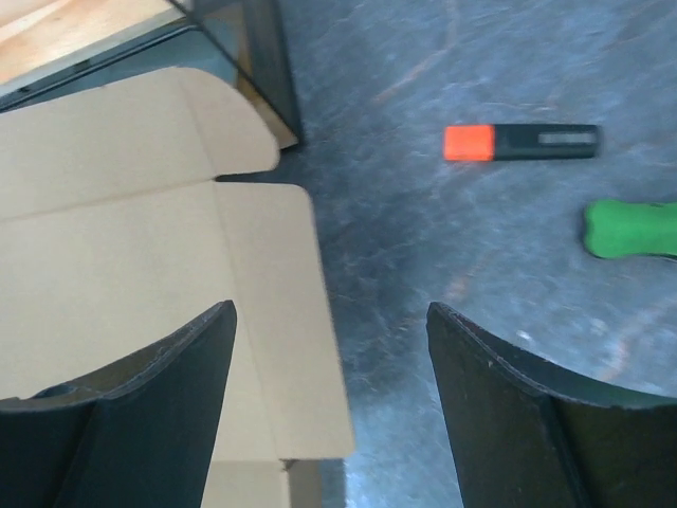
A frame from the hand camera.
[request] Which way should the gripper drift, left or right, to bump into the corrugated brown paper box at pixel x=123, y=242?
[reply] Left
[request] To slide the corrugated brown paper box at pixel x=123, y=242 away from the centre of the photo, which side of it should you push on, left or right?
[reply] Right
